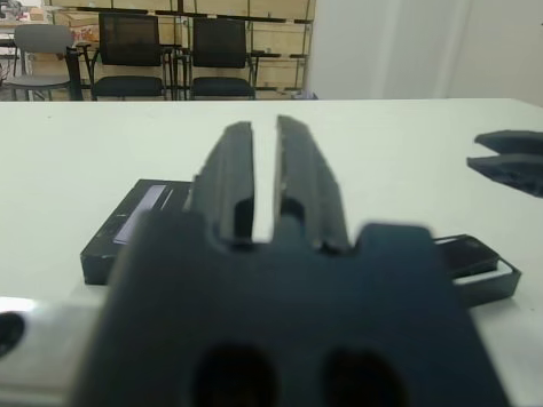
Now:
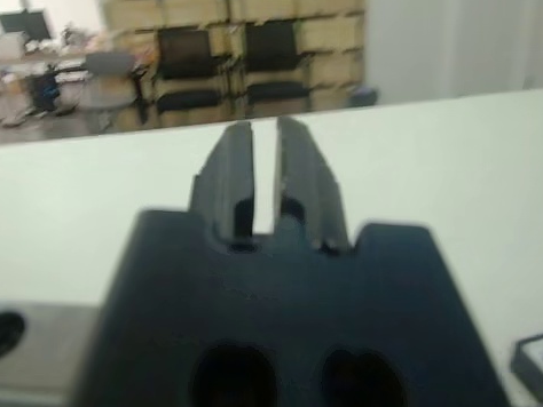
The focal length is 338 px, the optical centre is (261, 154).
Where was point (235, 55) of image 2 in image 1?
[183, 46]
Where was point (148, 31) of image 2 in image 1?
[92, 10]
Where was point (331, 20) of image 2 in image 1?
[281, 23]
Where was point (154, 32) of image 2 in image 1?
[98, 12]
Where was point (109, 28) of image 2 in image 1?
[48, 1]
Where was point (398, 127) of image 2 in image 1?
[319, 116]
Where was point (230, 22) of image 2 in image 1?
[182, 12]
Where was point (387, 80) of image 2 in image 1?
[327, 87]
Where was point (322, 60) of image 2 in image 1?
[268, 61]
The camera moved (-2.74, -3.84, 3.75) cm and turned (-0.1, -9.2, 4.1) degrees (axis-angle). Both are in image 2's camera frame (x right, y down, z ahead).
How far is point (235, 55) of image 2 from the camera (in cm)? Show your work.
Match in image 1: (183, 46)
Lens distortion: small
Without the rotation = (183, 46) rotated by (0.1, 9.2, -4.1) degrees = (231, 52)
Parallax in x = 231 − 235 = -4 px, too small to triangulate
Estimated depth ≈ 262.2 cm
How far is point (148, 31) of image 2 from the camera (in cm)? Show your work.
Match in image 1: (92, 10)
Lens distortion: small
Without the rotation = (92, 10) rotated by (0.1, 9.2, -4.1) degrees = (146, 28)
Parallax in y = 28 − 31 = -3 px, too small to triangulate
Estimated depth ≈ 269.5 cm
